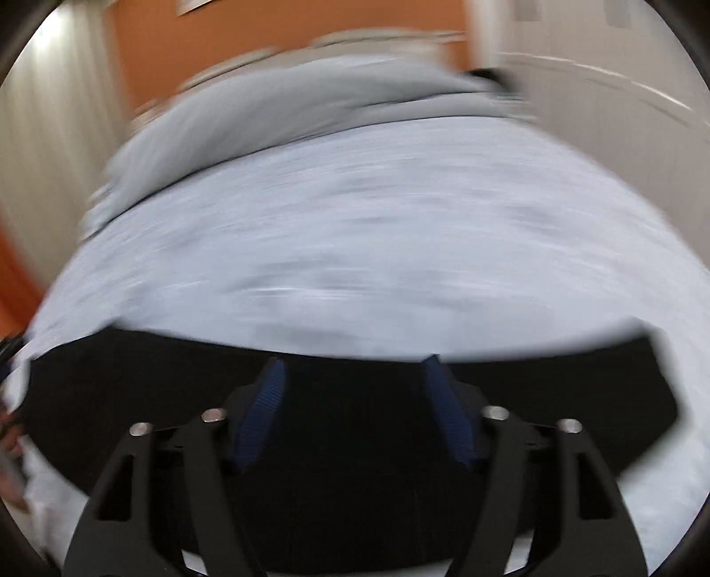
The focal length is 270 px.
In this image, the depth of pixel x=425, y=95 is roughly 77 cm.
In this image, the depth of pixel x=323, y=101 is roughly 67 cm.
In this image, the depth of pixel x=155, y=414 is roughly 18 cm.
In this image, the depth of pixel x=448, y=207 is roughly 35 cm.
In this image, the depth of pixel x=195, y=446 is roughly 6 cm.
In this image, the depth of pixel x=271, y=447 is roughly 16 cm.
